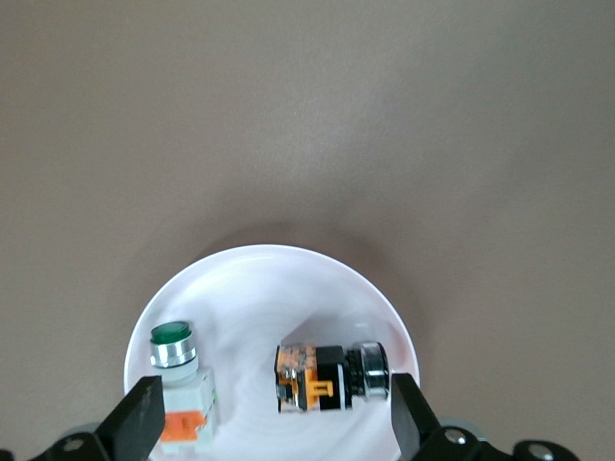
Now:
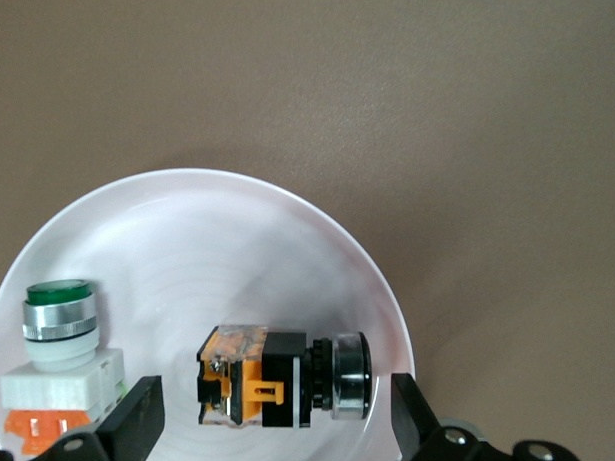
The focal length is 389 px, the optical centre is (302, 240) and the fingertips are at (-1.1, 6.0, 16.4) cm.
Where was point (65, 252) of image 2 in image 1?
[169, 304]
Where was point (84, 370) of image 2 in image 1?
[194, 384]
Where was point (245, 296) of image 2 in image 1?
[294, 322]
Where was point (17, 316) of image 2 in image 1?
[145, 349]
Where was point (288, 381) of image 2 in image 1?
[335, 381]
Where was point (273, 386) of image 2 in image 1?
[325, 384]
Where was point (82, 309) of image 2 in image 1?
[188, 344]
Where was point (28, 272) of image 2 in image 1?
[148, 320]
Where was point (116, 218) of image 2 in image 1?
[201, 278]
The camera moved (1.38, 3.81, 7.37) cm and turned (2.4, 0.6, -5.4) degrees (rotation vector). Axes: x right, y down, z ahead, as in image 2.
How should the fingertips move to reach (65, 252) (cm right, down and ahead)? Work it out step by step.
In image 1: (169, 304)
Lens distortion: small
Corrected for the turn = (169, 304) rotated by (-2.4, -0.6, 5.4) degrees = (157, 308)
Parallax in x = 157 - 65 = 92 px
Pixels from centre = 157 - 302 = -145 px
Depth = (focal length * move right - pixels from centre * move ahead) / parallax = (389 * 1.38 - (-145) * 7.37) / 92 = (536.82 - (-1068.65)) / 92 = 1605.47 / 92 = 17.5 cm
Right of the camera = (x - centre x) * depth / focal length = (65 - 302) * 17.5 / 389 = -10.7 cm
Down from the camera = (y - centre y) * depth / focal length = (252 - 240) * 17.5 / 389 = 0.5 cm
From the fingertips = (right, down, depth) - fingertips = (-10.7, 0.5, 17.5) - (-1.1, 6.0, 16.4) = (-9.6, -5.5, 1.1) cm
Between the fingers? no
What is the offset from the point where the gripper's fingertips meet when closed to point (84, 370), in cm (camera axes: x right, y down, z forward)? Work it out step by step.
In image 1: (194, 384)
Lens distortion: small
Corrected for the turn = (194, 384) rotated by (-2.4, -0.6, 5.4) degrees = (174, 392)
Parallax in x = 174 - 84 = 90 px
Pixels from centre = 174 - 302 = -128 px
Depth = (focal length * move right - pixels from centre * move ahead) / parallax = (389 * 1.38 - (-128) * 7.37) / 90 = (536.82 - (-943.36)) / 90 = 1480.18 / 90 = 16.4 cm
Right of the camera ≈ -9.3 cm
Down from the camera ≈ 5.6 cm
From the fingertips = (right, down, depth) - fingertips = (-9.3, 5.6, 16.4) - (-1.1, 6.0, 16.4) = (-8.2, -0.4, 0.0) cm
Between the fingers? no
